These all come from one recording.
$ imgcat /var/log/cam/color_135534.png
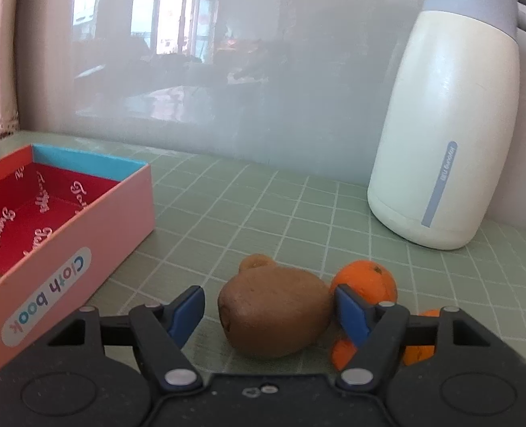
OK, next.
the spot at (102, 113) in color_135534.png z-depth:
46 centimetres
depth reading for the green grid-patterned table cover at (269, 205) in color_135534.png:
29 centimetres
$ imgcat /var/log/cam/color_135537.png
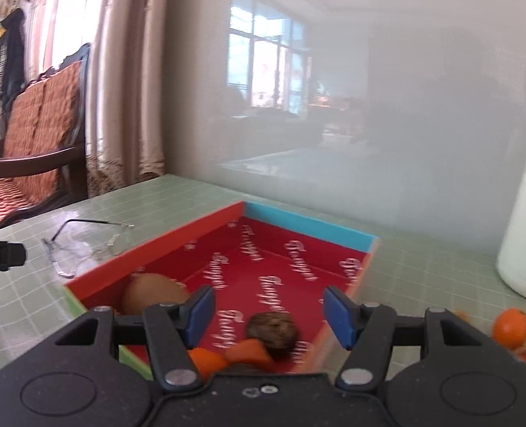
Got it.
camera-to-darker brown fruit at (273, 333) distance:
21 centimetres
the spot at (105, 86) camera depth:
60 centimetres
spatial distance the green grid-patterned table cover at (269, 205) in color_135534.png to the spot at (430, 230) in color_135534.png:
15 centimetres
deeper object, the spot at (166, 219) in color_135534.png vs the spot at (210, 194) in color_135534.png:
the spot at (210, 194) in color_135534.png
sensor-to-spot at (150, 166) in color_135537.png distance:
70 centimetres
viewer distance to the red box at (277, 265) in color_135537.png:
34 centimetres
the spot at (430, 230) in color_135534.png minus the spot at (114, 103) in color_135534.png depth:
-21 centimetres
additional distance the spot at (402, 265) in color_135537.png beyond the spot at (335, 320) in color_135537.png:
25 centimetres
